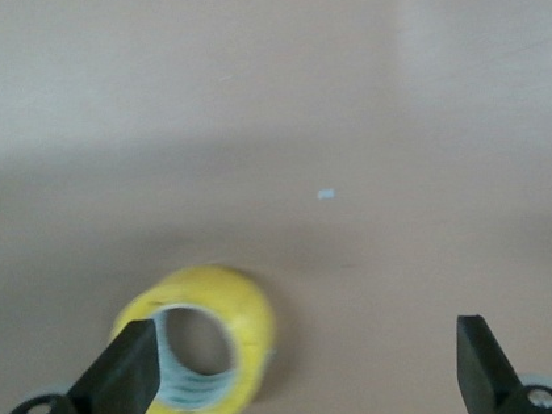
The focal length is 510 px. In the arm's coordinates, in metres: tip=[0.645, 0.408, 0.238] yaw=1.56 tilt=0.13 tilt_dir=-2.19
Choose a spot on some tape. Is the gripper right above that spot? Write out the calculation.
Tape: at (192, 401)
Spot straight below the gripper: (359, 203)
Offset right in the picture ≈ -0.120 m
Offset up in the picture ≈ -0.137 m
Picture right, in the arm's axes = (cos(yaw), sin(yaw)) = (cos(1.56), sin(1.56)) = (0.011, 1.000)
Picture up, in the arm's axes = (-sin(yaw), cos(yaw)) = (-1.000, 0.011)
Move = offset right × picture right + offset up × picture up = -0.120 × (0.011, 1.000) + (-0.137) × (-1.000, 0.011) = (0.136, -0.122) m
Target = tip + move = (0.645, 0.408) + (0.136, -0.122) = (0.781, 0.286) m
Length of the move = √(0.136² + (-0.122)²) = 0.183 m
Lined up (within 0.02 m)? 0.183 ≥ 0.02, so no
